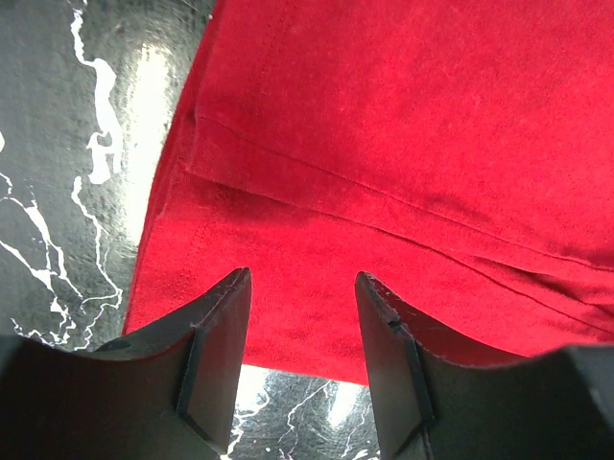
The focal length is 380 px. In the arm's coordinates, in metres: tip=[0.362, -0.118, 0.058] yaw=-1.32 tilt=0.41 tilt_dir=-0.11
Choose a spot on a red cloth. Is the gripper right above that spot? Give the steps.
Red cloth: pixel (420, 144)
Going straight down, the gripper lands at: (292, 237)
Gap right in the picture ≈ 0.059 m
Gap up in the picture ≈ 0.044 m
Picture right, in the arm's axes = (cos(yaw), sin(yaw)) = (cos(-1.32), sin(-1.32)) = (0.248, -0.969)
Picture up, in the arm's axes = (-sin(yaw), cos(yaw)) = (0.969, 0.248)
Move = gap right × picture right + gap up × picture up = 0.059 × (0.248, -0.969) + 0.044 × (0.969, 0.248) = (0.057, -0.046) m
New position = tip + move = (0.362, -0.118) + (0.057, -0.046) = (0.419, -0.164) m
Distance to move = √(0.057² + (-0.046)²) = 0.073 m
Lined up (within 0.02 m)? 0.073 ≥ 0.02, so no
